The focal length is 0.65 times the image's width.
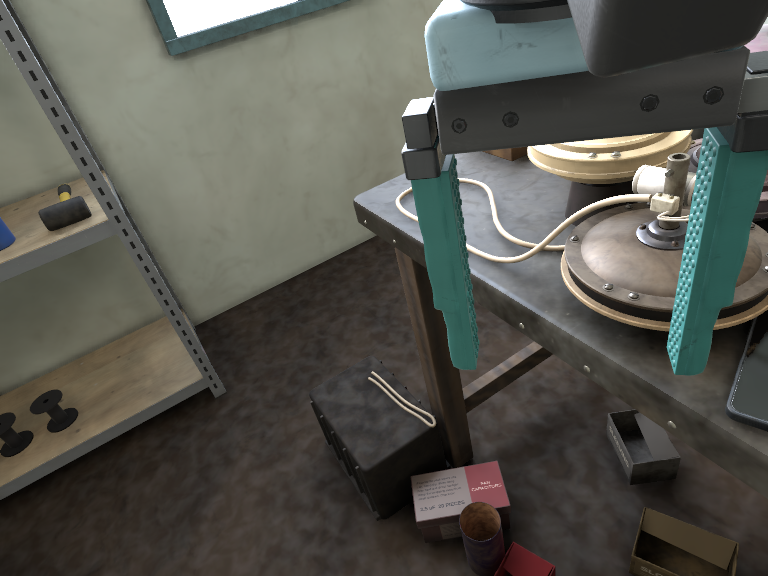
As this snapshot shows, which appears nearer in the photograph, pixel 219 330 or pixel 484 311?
pixel 484 311

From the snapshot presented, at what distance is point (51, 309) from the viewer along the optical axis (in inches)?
65.83

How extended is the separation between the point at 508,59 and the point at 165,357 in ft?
5.730

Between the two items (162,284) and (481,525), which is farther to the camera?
(162,284)

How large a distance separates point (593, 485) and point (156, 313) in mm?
1543

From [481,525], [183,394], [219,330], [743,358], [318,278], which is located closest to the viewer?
[743,358]

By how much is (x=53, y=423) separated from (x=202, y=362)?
0.484m

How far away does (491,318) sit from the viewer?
165.8 cm

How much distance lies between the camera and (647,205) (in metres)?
0.555

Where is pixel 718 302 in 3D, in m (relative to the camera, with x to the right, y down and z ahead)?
(0.121, 0.005, 0.182)

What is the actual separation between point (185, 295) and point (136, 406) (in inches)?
19.67

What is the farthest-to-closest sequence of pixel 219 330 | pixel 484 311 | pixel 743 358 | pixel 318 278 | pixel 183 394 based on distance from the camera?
pixel 318 278
pixel 219 330
pixel 484 311
pixel 183 394
pixel 743 358

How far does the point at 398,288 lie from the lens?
1.894 m

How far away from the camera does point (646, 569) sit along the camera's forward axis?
3.122 feet

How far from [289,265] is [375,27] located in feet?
3.144

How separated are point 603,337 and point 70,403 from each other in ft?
5.451

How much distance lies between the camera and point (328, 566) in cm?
112.2

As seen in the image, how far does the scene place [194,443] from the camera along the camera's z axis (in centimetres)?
148.8

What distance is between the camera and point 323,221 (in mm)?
2070

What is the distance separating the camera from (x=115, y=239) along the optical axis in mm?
1684

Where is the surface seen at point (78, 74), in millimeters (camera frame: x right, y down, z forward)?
(-875, -611, 1445)

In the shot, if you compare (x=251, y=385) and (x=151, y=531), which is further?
(x=251, y=385)

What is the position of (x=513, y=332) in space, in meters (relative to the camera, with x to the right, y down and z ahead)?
(0.407, 0.140, 1.586)
